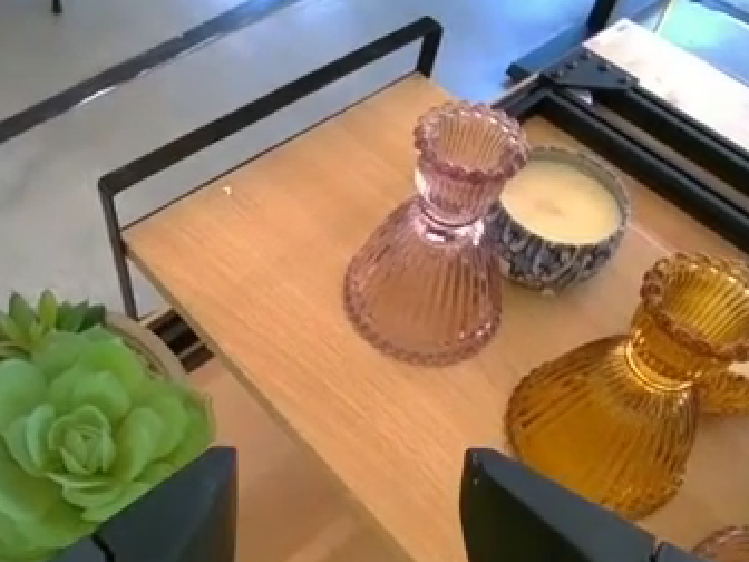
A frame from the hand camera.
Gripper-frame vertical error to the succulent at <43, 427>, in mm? 62 mm down.
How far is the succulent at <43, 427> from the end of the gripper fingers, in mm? 187 mm.
